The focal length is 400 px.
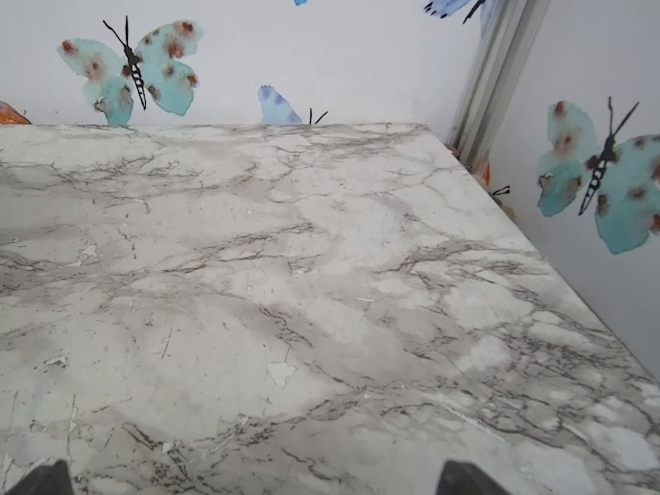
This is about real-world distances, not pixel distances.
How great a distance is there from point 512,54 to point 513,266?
0.775ft

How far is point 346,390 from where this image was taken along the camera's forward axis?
0.224m

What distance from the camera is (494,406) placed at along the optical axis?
237mm

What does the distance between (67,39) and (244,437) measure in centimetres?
40.9

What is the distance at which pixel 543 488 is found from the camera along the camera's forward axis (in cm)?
20.8

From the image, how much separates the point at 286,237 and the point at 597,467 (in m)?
0.214

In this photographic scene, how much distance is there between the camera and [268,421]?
201 mm

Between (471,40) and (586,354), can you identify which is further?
(471,40)

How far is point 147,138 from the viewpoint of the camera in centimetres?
39.9

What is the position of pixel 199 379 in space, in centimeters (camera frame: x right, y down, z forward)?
(-7.2, 6.8, 20.9)

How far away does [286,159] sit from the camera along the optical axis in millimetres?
408

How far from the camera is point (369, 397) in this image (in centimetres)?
22.4

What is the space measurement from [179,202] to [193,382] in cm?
16.9

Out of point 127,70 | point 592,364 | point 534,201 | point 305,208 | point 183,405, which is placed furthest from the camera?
point 534,201

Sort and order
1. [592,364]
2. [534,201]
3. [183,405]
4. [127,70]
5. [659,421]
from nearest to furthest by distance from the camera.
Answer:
[183,405]
[659,421]
[592,364]
[127,70]
[534,201]

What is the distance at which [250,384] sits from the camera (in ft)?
0.701

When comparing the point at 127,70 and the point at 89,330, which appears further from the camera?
the point at 127,70

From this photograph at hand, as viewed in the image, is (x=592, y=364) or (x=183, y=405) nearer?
(x=183, y=405)

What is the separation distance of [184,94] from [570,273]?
0.415m

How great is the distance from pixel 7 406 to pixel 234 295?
5.52 inches

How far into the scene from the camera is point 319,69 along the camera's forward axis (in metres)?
0.453

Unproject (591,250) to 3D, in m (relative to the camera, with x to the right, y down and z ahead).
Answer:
(0.212, 0.003, 0.395)

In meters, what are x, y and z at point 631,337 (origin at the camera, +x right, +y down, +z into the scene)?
(0.223, 0.066, 0.363)
